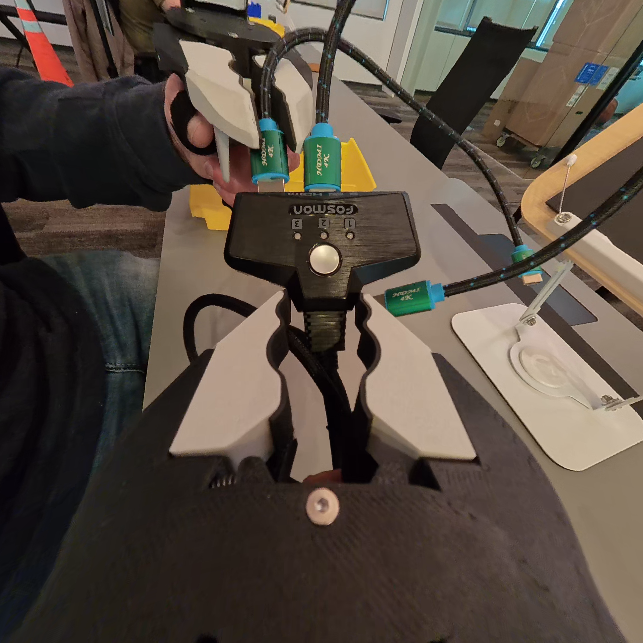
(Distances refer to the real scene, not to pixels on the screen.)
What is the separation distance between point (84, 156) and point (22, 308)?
17.2 cm

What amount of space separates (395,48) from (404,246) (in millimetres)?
5823

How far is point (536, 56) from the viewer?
4.238m

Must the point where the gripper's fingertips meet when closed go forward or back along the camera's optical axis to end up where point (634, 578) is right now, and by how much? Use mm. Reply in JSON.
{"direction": "forward", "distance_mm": 90}

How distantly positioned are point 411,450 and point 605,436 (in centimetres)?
42.4

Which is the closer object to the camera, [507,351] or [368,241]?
[368,241]

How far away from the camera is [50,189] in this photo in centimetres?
30.2

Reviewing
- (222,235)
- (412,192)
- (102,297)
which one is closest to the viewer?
(102,297)

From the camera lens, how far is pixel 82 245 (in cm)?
139.0

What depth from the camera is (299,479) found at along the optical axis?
25.5cm

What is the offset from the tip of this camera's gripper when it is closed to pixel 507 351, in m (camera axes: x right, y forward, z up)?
(0.265, 0.233, -0.058)

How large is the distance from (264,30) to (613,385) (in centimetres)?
57.0

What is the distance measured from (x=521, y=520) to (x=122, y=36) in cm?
237.6

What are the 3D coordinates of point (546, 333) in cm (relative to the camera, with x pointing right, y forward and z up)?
(34.8, 41.7, -1.8)

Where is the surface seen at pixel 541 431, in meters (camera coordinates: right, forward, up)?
(0.258, 0.316, -0.129)

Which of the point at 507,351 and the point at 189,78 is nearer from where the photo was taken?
the point at 189,78

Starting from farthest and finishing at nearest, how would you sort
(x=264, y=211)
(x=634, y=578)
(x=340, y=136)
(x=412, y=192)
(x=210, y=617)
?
(x=340, y=136)
(x=412, y=192)
(x=634, y=578)
(x=264, y=211)
(x=210, y=617)

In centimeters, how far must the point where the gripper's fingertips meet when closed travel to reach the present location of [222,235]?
38.3

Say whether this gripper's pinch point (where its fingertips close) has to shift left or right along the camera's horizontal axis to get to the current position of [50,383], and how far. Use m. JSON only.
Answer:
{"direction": "left", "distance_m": 0.264}

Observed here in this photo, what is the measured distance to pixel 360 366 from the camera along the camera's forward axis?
342mm

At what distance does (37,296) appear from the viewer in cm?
31.4

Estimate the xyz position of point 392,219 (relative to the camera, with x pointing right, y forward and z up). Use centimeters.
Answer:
(3.7, 13.9, 5.3)

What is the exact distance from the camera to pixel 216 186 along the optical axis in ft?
0.790

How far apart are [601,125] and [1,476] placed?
19.488 ft

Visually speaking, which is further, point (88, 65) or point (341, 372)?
point (88, 65)

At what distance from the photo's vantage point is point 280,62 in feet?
0.566

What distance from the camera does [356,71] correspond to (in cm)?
426.2
